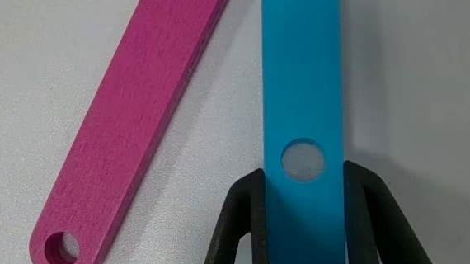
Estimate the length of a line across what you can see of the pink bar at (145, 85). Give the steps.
True span: about 1.9 cm
Edge pixels: (108, 67), (178, 101)
Apparent span = sqrt((178 - 108)^2 + (101 - 67)^2) = 78 px
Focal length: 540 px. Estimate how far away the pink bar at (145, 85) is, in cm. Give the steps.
Depth = focal length * true span / apparent span = 540 * 1.9 / 78 = 13.2 cm
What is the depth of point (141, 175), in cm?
13.4
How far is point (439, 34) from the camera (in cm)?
13.1
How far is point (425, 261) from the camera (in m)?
0.10
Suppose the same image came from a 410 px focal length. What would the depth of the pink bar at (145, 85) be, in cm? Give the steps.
Depth = focal length * true span / apparent span = 410 * 1.9 / 78 = 10.0 cm
